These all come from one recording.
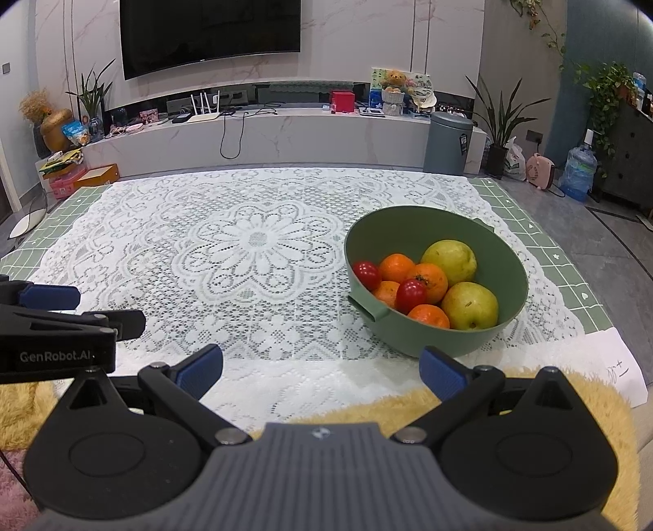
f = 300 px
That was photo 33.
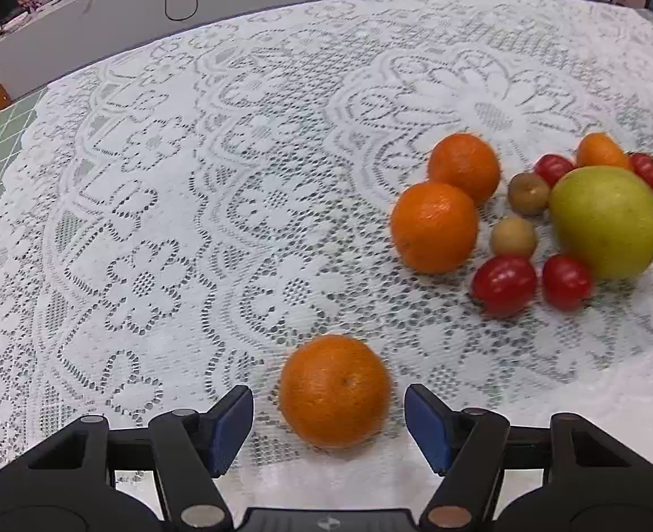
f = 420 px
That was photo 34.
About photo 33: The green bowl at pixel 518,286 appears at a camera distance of 26.9 centimeters.
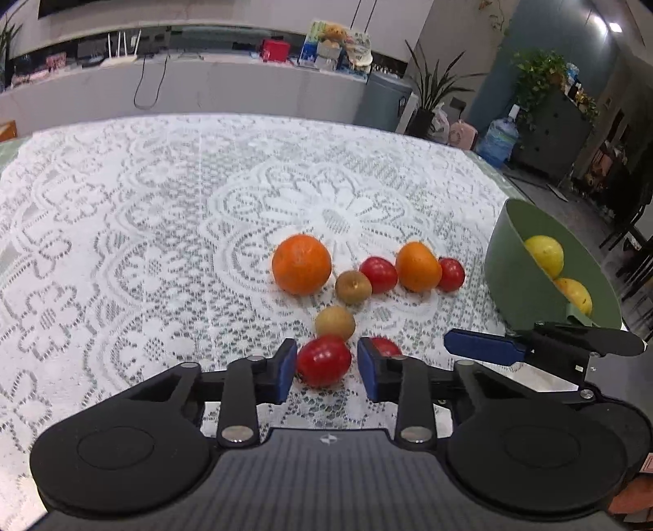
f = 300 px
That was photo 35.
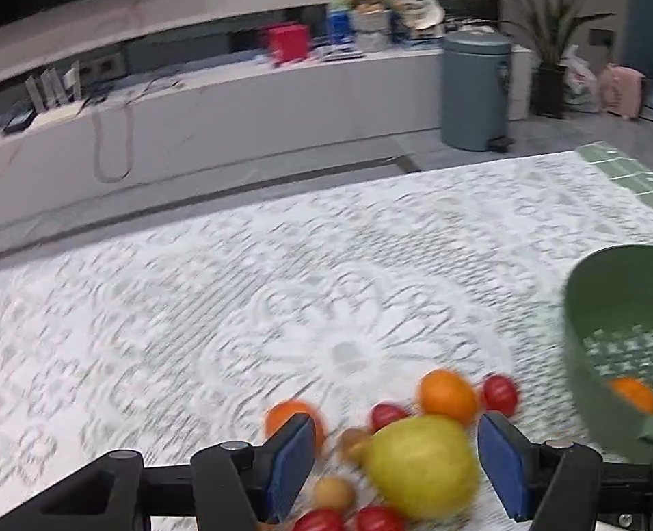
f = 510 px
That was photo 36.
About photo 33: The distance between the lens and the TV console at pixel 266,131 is 165.7 centimeters.
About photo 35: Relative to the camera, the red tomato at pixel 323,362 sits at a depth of 17.0 centimeters.
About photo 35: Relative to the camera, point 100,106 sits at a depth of 107.4 centimeters.
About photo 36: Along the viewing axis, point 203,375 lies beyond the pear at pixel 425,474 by 15.1 centimeters.
